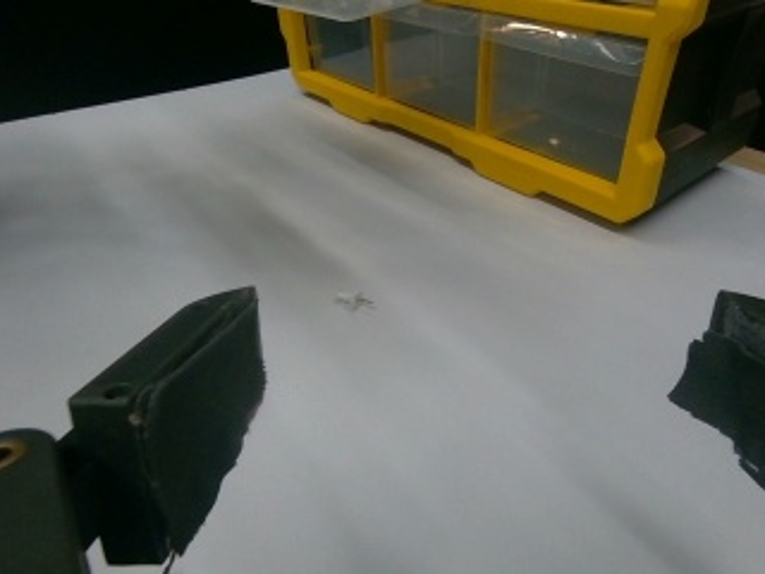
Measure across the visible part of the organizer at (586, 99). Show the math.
Real size ≈ 33.2 cm
Opposite edges: (340, 111), (756, 111)
Size in pixels = 756 - 340 = 416 px
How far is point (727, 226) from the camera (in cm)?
32.0
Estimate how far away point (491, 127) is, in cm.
36.9
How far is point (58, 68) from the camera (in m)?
0.69
